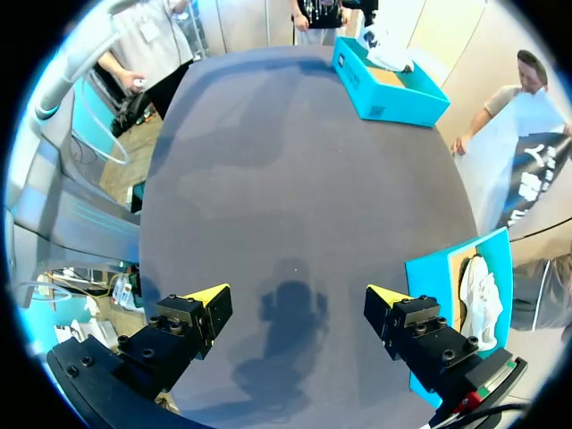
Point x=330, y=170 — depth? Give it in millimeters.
Its depth is about 422 mm.
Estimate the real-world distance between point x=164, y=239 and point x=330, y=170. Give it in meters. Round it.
Around 0.43 m.
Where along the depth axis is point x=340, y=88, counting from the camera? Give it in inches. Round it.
Approximately 20 in.
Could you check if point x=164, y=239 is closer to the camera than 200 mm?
No.
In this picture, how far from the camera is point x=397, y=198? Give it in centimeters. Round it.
It's about 41 cm away.
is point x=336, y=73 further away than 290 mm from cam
Yes.
